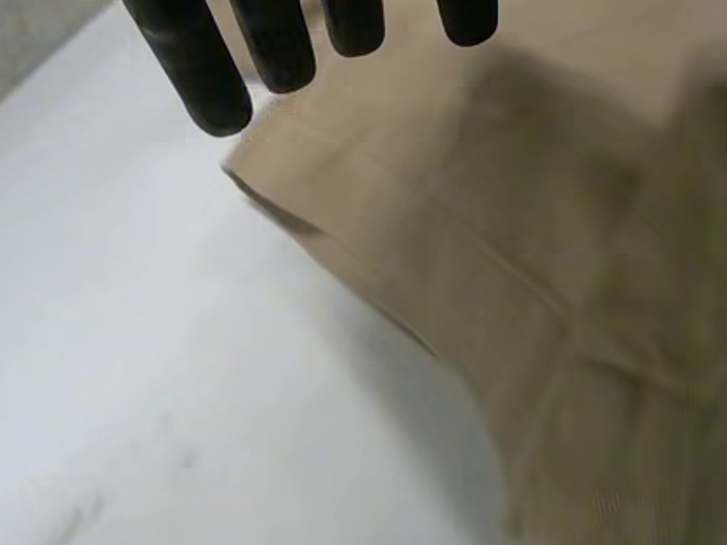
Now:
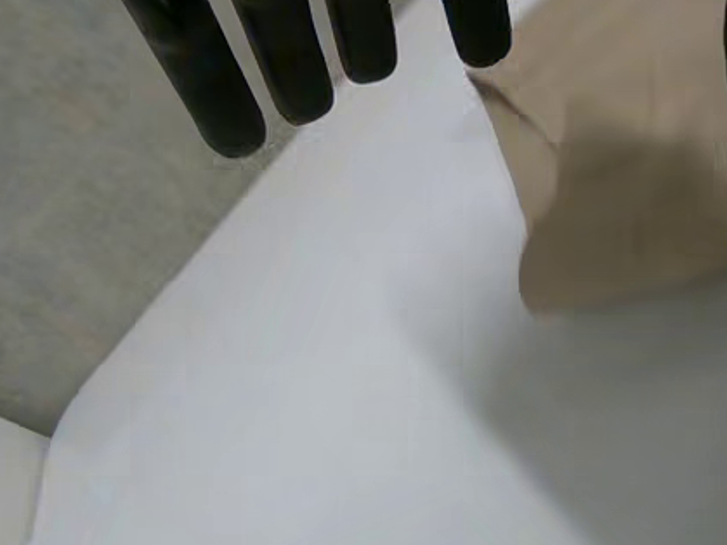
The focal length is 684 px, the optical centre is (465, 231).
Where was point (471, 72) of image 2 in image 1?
hidden
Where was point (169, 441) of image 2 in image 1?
out of view
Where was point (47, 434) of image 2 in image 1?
out of view
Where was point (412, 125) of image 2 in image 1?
[136, 56]
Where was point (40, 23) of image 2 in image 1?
out of view
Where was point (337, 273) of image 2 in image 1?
[47, 171]
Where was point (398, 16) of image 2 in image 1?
out of view
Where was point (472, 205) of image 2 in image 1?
[156, 116]
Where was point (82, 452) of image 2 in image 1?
out of view
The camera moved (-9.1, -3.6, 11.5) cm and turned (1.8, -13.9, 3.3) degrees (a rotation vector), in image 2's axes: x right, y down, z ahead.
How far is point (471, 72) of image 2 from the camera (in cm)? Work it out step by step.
Same point in image 1: hidden, so can't triangulate
Depth by eye: about 42.8 cm
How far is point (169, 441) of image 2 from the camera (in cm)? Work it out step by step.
Same point in image 1: out of view, so can't triangulate
Depth by eye: about 41.3 cm
